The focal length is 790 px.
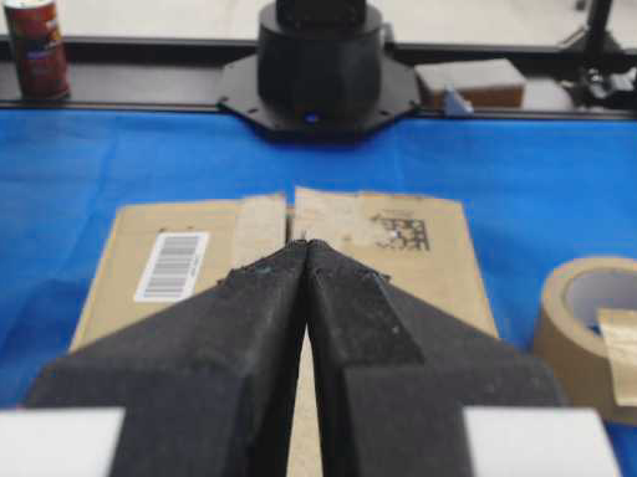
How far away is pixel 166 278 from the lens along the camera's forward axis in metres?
0.392

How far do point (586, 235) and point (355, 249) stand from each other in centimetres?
28.1

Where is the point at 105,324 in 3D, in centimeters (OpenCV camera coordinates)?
(-9.8, 4.0, 36.2)

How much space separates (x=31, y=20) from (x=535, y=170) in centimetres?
48.6

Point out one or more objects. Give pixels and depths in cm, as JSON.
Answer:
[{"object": "red can", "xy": [35, 25], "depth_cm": 73.9}]

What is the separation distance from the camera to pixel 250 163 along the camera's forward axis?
27.07 inches

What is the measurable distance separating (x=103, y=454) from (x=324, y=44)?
66.5 centimetres

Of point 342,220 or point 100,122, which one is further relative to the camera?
point 100,122

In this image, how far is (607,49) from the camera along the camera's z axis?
90.8 centimetres

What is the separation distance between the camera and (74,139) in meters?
0.711

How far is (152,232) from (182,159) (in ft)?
0.891

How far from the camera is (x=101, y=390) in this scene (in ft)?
0.225

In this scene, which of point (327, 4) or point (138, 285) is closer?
point (138, 285)

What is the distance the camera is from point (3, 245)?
570mm

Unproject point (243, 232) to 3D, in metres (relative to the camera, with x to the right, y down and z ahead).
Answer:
(-0.040, -0.003, 0.423)

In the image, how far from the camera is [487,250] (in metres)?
0.600

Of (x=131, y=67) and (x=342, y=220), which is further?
(x=131, y=67)

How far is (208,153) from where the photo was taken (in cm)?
70.0
